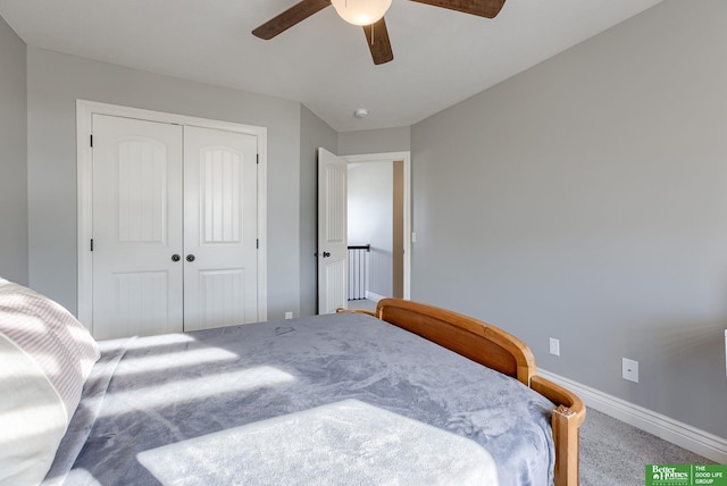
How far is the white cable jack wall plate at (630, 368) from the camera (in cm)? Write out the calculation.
Edges: (630, 358), (630, 381)
Physical span ≈ 13.4 cm
Span in pixels = 381 - 358 = 23 px
Focal length ≈ 330 px
Depth = focal length · physical span / span in pixels = 330 · 13.4 / 23 = 192.3 cm
